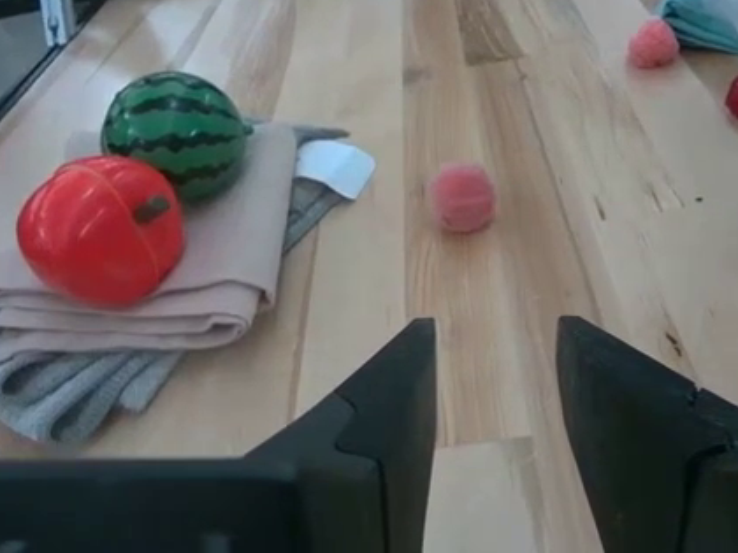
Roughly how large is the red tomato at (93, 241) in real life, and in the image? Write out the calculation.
Actual size ≈ 5.8 cm
Endpoints: (54, 288), (153, 170)
Size in the image = √((153 − 54)² + (288 − 170)²) = 154 px
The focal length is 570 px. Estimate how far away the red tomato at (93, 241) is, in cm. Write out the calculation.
Distance from the camera = focal length × actual size ÷ size in the image = 570 × 5.8 ÷ 154 = 21.5 cm
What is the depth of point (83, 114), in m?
0.424
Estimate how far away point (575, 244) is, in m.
0.256
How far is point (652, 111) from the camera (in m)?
0.315
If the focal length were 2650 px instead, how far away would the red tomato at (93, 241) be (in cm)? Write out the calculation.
Distance from the camera = focal length × actual size ÷ size in the image = 2650 × 5.8 ÷ 154 = 99.8 cm
